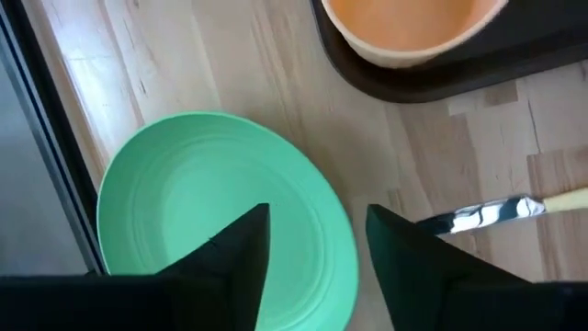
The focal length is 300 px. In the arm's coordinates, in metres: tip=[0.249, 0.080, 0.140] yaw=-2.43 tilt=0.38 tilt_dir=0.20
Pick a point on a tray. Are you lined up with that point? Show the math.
Tray: pixel (534, 40)
Spot straight below the gripper: (366, 164)
Error right in the picture ≈ 0.104 m
Error up in the picture ≈ 0.086 m
Picture right, in the arm's axes = (cos(yaw), sin(yaw)) = (cos(-2.43), sin(-2.43)) = (-0.757, -0.653)
Picture up, in the arm's axes = (-sin(yaw), cos(yaw)) = (0.653, -0.757)
Move = error right · picture right + error up · picture up = 0.104 · (-0.757, -0.653) + 0.086 · (0.653, -0.757) = (-0.023, -0.133) m
Target = tip + move = (0.249, 0.080) + (-0.023, -0.133) = (0.226, -0.053) m
Length of the move = √((-0.023)² + (-0.133)²) = 0.135 m
Lined up (within 0.02 m)? 0.135 ≥ 0.02, so no
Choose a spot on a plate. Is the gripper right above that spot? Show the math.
Plate: pixel (205, 165)
Spot straight below the gripper: (366, 164)
Error right in the picture ≈ -0.146 m
Error up in the picture ≈ -0.006 m
Picture right, in the arm's axes = (cos(yaw), sin(yaw)) = (cos(-2.43), sin(-2.43)) = (-0.757, -0.653)
Picture up, in the arm's axes = (-sin(yaw), cos(yaw)) = (0.653, -0.757)
Move = error right · picture right + error up · picture up = -0.146 · (-0.757, -0.653) + (-0.006) · (0.653, -0.757) = (0.107, 0.100) m
Target = tip + move = (0.249, 0.080) + (0.107, 0.100) = (0.356, 0.180) m
Length of the move = √(0.107² + 0.100²) = 0.146 m
Lined up (within 0.02 m)? 0.146 ≥ 0.02, so no
